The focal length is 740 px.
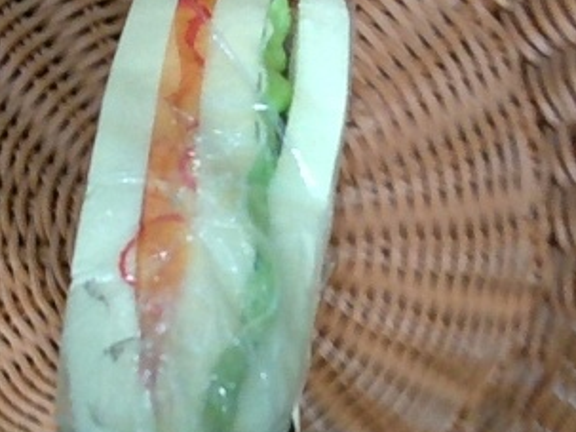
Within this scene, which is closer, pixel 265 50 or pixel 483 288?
pixel 265 50

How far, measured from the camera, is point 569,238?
0.22m

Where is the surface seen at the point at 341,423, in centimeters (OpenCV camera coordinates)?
(1.6, 6.3, 23.2)

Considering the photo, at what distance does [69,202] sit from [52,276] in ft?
0.08

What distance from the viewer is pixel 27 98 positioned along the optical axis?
0.21m

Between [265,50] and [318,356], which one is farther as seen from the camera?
[318,356]

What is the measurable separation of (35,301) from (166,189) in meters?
0.10

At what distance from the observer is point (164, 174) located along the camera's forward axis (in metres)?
0.14

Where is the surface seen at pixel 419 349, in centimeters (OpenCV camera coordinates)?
(3.9, 4.0, 22.7)

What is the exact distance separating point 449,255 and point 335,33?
80 millimetres

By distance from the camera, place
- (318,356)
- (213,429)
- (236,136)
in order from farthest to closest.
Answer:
(318,356) → (236,136) → (213,429)

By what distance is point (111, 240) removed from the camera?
135mm

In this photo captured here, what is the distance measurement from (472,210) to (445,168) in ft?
0.05

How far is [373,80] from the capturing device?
0.20 metres

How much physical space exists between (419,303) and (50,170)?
0.12 m

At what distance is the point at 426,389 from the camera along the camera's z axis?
23.0 centimetres

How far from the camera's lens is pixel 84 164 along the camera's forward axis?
210 mm

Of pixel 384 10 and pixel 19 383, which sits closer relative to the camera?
pixel 384 10

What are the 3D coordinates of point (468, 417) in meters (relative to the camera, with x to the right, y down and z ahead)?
(0.055, 0.061, 0.232)

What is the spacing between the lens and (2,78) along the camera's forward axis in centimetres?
20.5

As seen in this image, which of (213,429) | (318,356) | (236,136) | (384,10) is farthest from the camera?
(318,356)

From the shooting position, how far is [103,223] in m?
0.14
